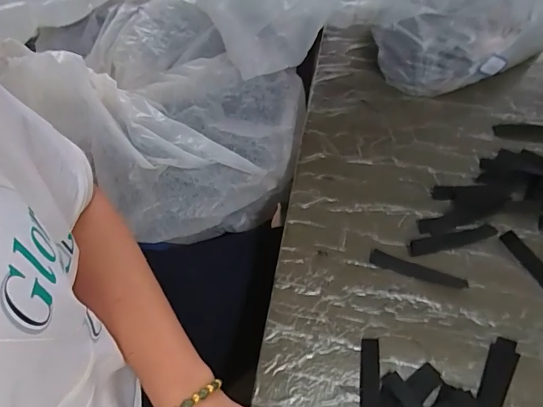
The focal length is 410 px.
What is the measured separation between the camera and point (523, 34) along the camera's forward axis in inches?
19.00

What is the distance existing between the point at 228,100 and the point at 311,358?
0.33 meters

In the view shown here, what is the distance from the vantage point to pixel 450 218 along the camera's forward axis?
44.3 centimetres

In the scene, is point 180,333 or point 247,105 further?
point 247,105

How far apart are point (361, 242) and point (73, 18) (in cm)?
48.2

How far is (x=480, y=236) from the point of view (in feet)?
1.43

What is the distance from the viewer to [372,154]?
1.567 feet

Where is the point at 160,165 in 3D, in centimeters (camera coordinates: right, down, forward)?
(-12.2, -4.2, 44.7)

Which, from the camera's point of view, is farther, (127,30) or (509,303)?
(127,30)

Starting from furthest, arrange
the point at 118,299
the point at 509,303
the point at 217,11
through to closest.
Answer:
1. the point at 217,11
2. the point at 509,303
3. the point at 118,299

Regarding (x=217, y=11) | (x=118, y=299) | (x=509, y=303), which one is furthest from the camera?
(x=217, y=11)

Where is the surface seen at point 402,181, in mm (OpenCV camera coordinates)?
(142, -23, 459)

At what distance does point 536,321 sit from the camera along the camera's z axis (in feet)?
1.30

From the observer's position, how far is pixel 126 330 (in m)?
0.33

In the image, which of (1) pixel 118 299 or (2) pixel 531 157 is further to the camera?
(2) pixel 531 157

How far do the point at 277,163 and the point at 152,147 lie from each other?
0.488 feet

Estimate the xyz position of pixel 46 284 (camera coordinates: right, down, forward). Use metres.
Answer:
(-0.118, 0.042, 0.210)

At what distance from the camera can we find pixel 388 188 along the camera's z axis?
0.45 metres

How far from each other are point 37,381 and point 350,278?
0.935 feet

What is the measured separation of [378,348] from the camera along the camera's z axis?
376mm

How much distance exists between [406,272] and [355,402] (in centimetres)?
13.2

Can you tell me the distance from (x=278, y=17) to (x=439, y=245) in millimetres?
314

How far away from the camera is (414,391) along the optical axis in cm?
36.0
